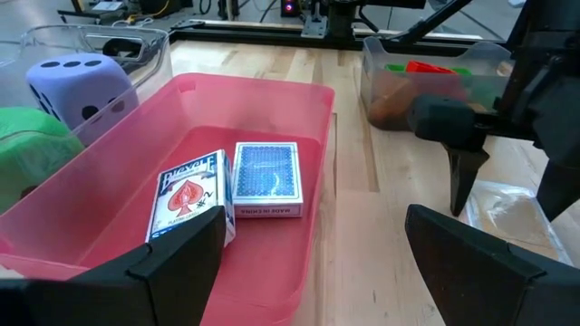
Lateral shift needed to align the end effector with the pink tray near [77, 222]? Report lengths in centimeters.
left 17.4

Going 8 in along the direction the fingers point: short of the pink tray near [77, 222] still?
no

